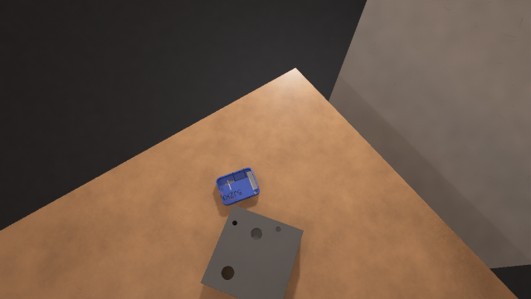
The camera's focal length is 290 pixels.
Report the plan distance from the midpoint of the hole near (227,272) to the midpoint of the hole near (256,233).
7.9 centimeters

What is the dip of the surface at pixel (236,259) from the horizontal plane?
0°

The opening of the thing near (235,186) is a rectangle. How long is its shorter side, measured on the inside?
5.5 centimeters

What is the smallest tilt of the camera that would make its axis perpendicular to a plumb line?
64°

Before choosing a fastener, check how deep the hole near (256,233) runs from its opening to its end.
0.6 centimeters

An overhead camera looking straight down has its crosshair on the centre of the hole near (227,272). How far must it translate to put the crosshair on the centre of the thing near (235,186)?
16.2 centimeters

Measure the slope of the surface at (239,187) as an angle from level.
0°

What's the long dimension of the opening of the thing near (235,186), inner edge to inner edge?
7.4 centimeters

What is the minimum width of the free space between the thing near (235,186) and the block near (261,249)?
1.1 centimeters

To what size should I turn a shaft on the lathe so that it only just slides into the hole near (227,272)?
2.2 centimeters

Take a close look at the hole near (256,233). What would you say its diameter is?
2.0 centimeters

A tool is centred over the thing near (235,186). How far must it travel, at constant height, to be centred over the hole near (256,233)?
10.6 centimeters

